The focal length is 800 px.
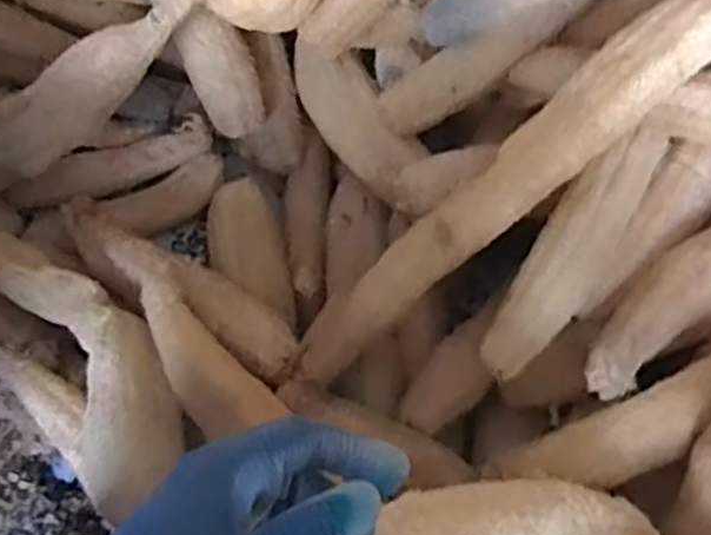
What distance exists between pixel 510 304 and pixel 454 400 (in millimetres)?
121

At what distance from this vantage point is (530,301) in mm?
708

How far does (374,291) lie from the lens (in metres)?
0.736

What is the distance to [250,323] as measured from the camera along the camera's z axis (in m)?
0.769

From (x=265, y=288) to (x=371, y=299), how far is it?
0.612ft

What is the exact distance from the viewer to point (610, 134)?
0.673m

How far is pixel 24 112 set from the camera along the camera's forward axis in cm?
81.3

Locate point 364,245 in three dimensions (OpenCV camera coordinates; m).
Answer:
(0.009, -0.025, 0.896)

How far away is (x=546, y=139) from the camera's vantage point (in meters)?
0.688

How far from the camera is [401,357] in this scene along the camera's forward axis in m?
0.832

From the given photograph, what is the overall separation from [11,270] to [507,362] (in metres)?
0.485

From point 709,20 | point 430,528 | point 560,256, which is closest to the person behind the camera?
point 430,528

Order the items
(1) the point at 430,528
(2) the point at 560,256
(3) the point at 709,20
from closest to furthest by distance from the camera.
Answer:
(1) the point at 430,528
(3) the point at 709,20
(2) the point at 560,256

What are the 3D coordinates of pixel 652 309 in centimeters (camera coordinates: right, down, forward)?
(25.7, 3.6, 70.5)

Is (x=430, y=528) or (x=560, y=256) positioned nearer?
(x=430, y=528)

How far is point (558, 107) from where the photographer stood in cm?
68.8

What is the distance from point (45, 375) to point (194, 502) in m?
0.505

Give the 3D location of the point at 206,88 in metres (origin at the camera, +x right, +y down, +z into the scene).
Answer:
(-0.169, -0.201, 0.888)

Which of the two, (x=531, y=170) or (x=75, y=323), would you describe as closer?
(x=531, y=170)

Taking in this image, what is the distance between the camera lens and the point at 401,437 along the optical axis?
75.4 centimetres

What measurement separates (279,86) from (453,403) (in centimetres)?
42.3

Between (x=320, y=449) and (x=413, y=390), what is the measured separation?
46.5 cm
